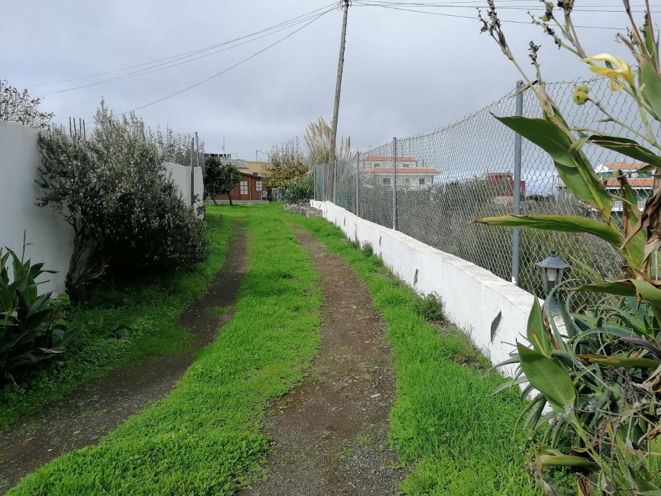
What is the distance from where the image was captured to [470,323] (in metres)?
4.33

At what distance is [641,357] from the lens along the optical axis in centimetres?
192

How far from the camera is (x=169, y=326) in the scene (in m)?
5.43

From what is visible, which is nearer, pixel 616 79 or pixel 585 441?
pixel 616 79

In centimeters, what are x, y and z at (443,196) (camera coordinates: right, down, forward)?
(127, -58, 554)

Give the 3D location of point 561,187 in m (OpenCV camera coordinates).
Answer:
(1.49, -0.39, 3.19)

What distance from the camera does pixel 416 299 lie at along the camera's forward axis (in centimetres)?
539

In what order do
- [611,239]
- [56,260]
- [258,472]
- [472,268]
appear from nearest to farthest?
[611,239] < [258,472] < [472,268] < [56,260]

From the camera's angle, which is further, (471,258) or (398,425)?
(471,258)

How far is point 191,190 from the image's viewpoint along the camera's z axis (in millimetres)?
11953

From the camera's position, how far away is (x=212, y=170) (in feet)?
74.5

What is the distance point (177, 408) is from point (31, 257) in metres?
2.54

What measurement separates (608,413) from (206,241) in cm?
622

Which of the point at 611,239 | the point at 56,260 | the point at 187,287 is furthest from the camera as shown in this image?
the point at 187,287

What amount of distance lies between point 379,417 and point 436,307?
1.99 meters

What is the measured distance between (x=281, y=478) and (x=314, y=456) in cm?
28

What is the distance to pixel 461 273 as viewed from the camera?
178 inches

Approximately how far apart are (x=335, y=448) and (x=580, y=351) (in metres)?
1.51

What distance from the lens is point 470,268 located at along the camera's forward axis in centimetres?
457

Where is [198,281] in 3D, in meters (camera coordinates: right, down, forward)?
(-1.87, 0.48, 7.03)

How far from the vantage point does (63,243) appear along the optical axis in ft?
18.3

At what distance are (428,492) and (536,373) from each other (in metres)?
0.99

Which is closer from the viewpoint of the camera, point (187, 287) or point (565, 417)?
point (565, 417)
